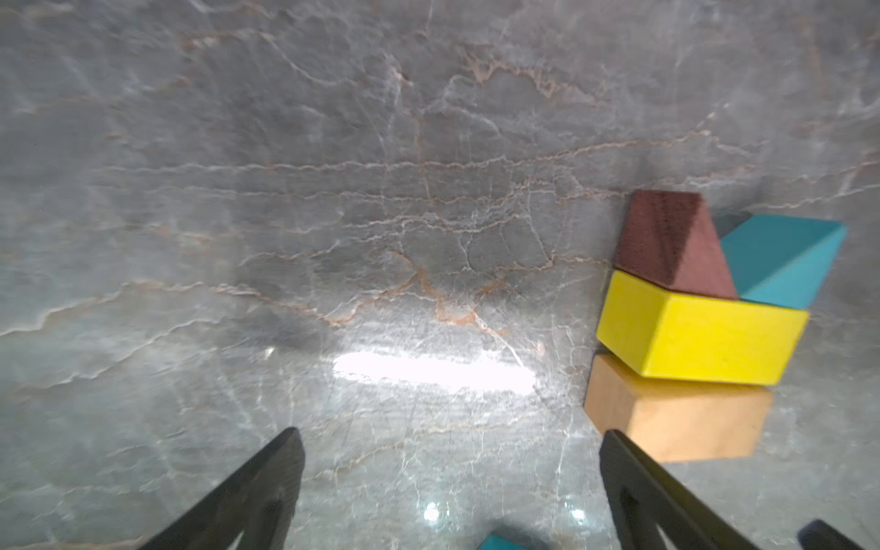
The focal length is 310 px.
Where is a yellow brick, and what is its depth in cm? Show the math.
Location: (683, 337)
Edge pixels: (691, 379), (708, 297)
Span in pixels = sqrt((708 - 691)^2 + (379 - 297)^2) = 84 px
Physical span: about 2.9 cm
Distance = focal length * physical span / span in pixels = 310 * 2.9 / 84 = 10.7 cm
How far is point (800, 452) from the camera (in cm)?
17.4
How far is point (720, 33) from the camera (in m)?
0.107
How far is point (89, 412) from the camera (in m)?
0.112
